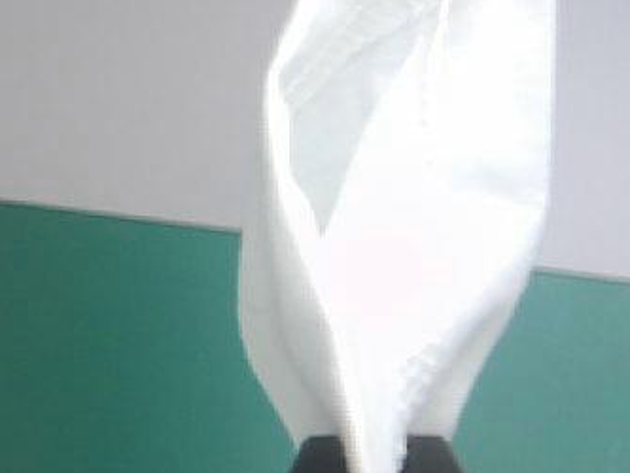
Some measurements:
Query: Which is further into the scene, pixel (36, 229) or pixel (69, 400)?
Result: pixel (36, 229)
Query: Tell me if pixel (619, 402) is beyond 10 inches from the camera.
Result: yes
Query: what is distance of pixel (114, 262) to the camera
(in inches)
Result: 24.4
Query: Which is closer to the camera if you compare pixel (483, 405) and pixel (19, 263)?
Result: pixel (483, 405)
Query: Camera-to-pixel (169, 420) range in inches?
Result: 21.4
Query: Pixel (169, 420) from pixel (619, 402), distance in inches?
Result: 10.3
